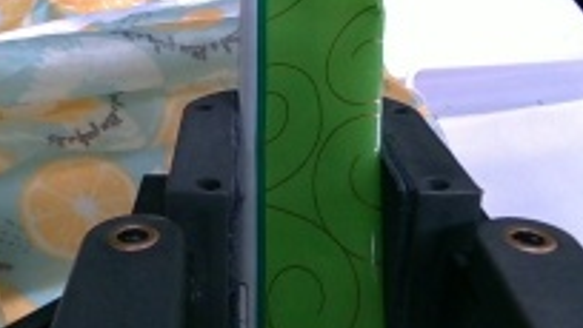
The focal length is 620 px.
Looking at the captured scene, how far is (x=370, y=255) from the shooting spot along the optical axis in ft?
0.280

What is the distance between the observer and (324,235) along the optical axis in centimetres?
8.5

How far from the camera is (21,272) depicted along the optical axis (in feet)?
0.700

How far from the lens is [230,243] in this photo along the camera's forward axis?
0.082 meters

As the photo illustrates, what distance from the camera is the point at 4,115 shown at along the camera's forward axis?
0.197m

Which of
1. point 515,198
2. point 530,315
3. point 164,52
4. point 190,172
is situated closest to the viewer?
point 530,315

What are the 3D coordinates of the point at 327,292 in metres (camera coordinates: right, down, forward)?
(0.005, 0.017, 0.084)

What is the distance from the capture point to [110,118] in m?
0.219

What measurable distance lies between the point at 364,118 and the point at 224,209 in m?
0.022

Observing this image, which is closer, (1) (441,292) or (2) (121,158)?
(1) (441,292)

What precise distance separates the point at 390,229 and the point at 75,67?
0.140 metres

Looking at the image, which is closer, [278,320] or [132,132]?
[278,320]

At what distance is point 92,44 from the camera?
193 millimetres

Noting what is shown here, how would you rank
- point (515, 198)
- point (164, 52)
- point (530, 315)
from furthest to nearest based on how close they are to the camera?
1. point (515, 198)
2. point (164, 52)
3. point (530, 315)

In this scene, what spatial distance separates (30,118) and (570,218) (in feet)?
1.121

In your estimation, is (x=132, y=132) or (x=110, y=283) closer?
(x=110, y=283)

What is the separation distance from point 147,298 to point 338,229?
0.100 ft

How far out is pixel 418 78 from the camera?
1.216 feet

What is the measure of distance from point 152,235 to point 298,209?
0.81 inches

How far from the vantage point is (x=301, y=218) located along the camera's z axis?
0.085m

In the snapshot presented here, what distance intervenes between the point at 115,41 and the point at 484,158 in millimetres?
276

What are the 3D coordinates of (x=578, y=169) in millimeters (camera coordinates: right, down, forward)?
(201, 4, 447)

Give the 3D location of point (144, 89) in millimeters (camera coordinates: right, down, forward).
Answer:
(-52, -26, 214)
